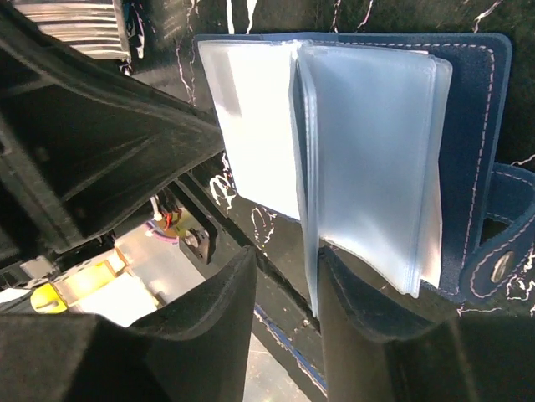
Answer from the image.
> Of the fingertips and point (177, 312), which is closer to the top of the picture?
The fingertips are nearer the top of the picture than point (177, 312).
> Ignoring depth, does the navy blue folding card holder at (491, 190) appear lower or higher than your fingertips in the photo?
In the photo, the navy blue folding card holder at (491, 190) appears higher than the fingertips.
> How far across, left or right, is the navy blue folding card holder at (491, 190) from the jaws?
Roughly 0.070 m right.
